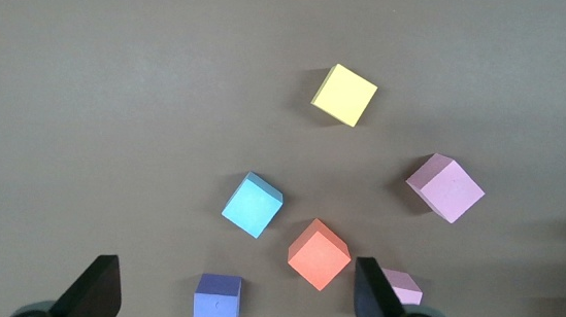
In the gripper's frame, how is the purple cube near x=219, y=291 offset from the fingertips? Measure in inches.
You'd move 2.0in to the left, 8.0in down and 15.0in forward.

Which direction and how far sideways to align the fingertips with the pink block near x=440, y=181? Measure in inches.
Maybe 9.6in to the right.

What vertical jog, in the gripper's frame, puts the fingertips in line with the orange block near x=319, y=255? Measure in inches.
Move the gripper 5.6in down.

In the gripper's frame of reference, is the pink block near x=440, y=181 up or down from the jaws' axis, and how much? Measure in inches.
For the arm to point straight at the pink block near x=440, y=181, its up/down shift in gripper coordinates is 1.5in down.

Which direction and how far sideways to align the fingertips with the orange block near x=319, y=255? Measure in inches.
Maybe 3.4in to the right.

